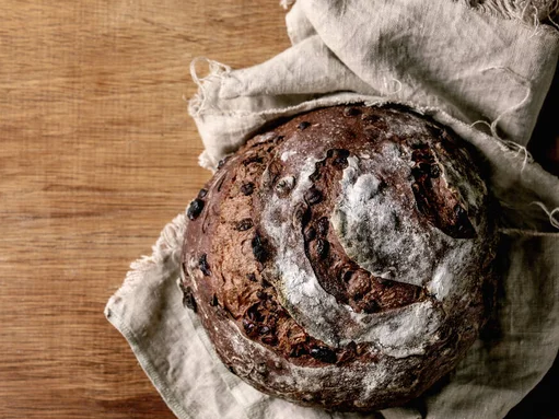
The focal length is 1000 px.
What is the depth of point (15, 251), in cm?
82.1
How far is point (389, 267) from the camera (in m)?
0.655
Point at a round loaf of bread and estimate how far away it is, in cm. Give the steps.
Pixel: (342, 256)
Edges: (213, 341), (476, 169)
Size in the image = √((476 - 213)² + (341 - 169)²) = 314 px
Actual size ≈ 21.0 cm
Distance from the camera = focal length × actual size / size in the image = 1000 × 21.0 / 314 = 66.9 cm
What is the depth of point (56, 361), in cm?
82.3
